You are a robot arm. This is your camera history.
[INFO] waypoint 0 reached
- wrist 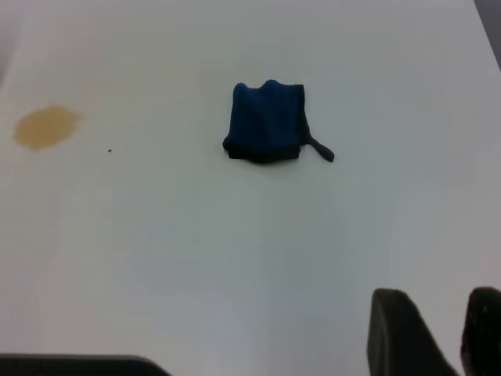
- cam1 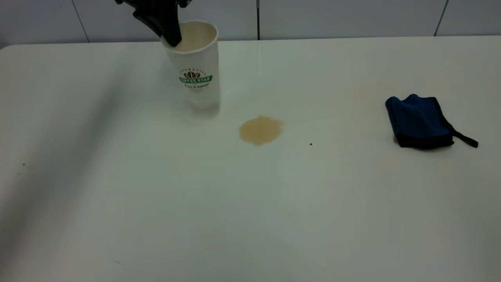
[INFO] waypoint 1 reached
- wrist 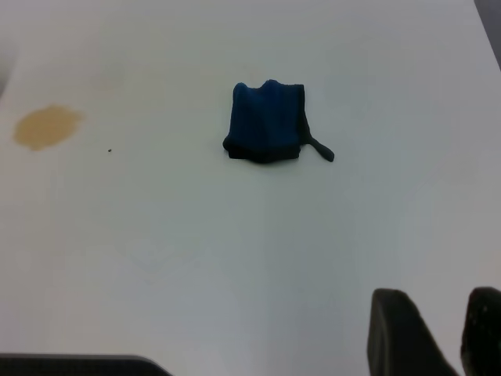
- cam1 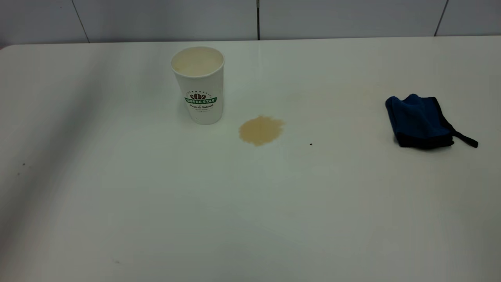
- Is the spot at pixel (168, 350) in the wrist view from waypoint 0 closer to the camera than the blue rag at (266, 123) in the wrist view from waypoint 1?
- yes
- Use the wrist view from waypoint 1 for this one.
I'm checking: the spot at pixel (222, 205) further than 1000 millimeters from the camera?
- no
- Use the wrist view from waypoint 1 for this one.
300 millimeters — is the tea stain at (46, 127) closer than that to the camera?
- no
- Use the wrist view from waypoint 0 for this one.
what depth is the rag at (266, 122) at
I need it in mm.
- approx. 592 millimeters
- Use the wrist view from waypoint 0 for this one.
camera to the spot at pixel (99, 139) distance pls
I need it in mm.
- approx. 597 millimeters
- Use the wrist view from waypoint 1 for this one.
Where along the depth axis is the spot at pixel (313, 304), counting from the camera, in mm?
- approx. 483 millimeters
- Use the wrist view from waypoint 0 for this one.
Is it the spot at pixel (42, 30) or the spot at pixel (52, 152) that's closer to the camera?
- the spot at pixel (52, 152)
